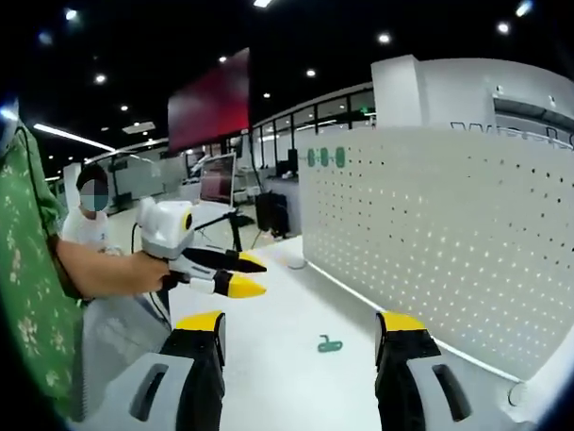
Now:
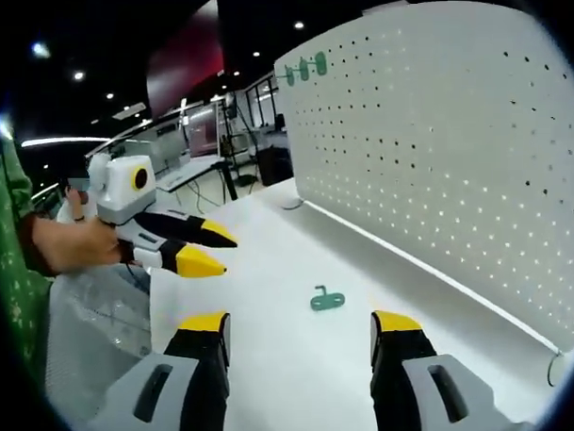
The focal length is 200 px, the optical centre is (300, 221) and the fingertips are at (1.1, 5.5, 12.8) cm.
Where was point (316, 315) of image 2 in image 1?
[319, 357]
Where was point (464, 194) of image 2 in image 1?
[451, 267]
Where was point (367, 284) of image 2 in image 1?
[361, 335]
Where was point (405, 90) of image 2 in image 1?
[410, 188]
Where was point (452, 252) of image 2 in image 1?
[439, 308]
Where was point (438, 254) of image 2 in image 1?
[428, 310]
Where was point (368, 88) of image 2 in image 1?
[377, 186]
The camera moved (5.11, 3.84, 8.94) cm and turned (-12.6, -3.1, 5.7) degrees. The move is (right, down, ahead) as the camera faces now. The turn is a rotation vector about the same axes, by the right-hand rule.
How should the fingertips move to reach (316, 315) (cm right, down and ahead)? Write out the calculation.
In image 1: (319, 357)
Lens distortion: too large to triangulate
Estimated depth ≈ 23.8 cm
Right of the camera ≈ 2.2 cm
Down from the camera ≈ 12.2 cm
Offset = (right, down, depth) − fingertips = (2.2, 12.2, 23.8) − (1.1, 5.5, 12.8) = (1.1, 6.7, 11.0) cm
Is that point where the fingertips would close? no
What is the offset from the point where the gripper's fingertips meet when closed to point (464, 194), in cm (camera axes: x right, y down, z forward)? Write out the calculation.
In image 1: (451, 267)
Lens distortion: too large to triangulate
Estimated depth ≈ 17.2 cm
Right of the camera ≈ 19.1 cm
Down from the camera ≈ -3.1 cm
Offset = (right, down, depth) − fingertips = (19.1, -3.1, 17.2) − (1.1, 5.5, 12.8) = (18.0, -8.6, 4.4) cm
Is that point where the fingertips would close? no
